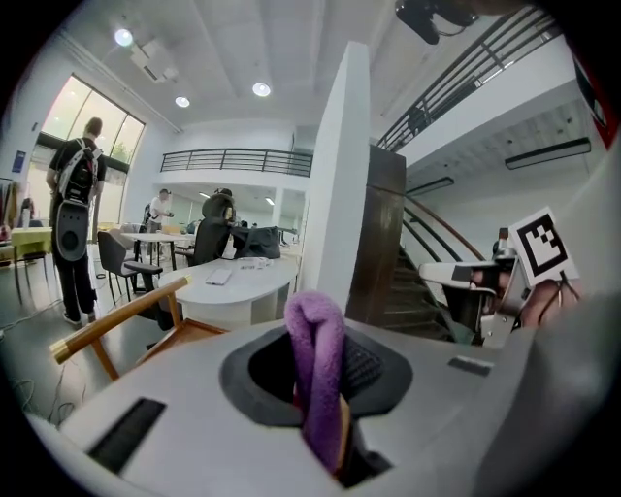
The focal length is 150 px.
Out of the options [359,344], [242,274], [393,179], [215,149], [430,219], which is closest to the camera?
[359,344]

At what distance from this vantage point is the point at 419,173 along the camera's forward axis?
7.104 feet

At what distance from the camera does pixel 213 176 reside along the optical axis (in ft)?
11.741

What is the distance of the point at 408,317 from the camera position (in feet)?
3.497

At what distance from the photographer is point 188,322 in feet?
1.006

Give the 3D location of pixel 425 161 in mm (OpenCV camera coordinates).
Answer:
(1635, -1288, 1655)

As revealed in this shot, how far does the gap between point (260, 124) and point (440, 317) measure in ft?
19.438

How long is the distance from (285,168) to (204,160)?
258.9 centimetres

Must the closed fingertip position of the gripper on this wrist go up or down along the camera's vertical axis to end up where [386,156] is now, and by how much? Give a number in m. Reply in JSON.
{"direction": "up", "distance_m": 0.328}

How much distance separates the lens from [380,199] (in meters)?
0.375

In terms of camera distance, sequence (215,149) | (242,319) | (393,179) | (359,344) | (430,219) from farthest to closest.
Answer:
1. (215,149)
2. (430,219)
3. (242,319)
4. (393,179)
5. (359,344)

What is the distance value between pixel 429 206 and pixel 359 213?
354.9 cm

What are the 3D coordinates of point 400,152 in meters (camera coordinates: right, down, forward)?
(1.472, -1.649, 2.028)

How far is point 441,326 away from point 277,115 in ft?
19.749

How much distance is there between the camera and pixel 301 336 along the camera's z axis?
8.2 centimetres

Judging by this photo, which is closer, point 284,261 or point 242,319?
point 242,319

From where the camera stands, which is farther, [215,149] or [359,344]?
[215,149]

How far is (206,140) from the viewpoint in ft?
11.113

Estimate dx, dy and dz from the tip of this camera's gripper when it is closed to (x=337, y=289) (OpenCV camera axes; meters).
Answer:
(0.056, 0.060, 0.286)

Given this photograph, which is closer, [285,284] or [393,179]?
[393,179]

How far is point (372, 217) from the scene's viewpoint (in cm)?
37.9

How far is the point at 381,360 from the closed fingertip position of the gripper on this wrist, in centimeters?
6.0

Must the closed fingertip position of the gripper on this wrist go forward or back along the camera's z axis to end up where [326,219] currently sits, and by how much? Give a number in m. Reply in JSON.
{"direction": "forward", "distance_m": 0.280}

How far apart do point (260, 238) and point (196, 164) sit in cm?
474.7

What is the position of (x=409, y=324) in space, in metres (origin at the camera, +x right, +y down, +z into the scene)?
(0.839, 0.662, 1.067)

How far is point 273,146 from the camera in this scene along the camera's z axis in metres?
3.748

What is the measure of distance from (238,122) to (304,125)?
2110 millimetres
